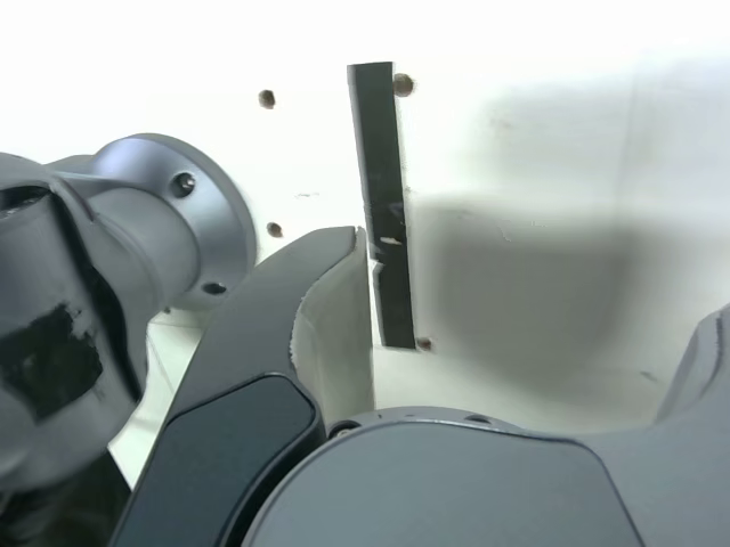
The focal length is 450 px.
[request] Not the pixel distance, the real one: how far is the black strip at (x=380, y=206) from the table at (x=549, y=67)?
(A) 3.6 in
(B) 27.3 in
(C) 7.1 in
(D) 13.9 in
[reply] A
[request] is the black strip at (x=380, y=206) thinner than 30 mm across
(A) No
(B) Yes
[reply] B
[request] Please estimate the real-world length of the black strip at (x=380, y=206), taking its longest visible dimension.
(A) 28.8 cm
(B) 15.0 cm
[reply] B
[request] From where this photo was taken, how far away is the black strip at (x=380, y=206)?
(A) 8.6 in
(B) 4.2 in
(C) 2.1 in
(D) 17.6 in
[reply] A
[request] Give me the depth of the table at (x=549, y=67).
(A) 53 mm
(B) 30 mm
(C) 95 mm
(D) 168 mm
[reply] D
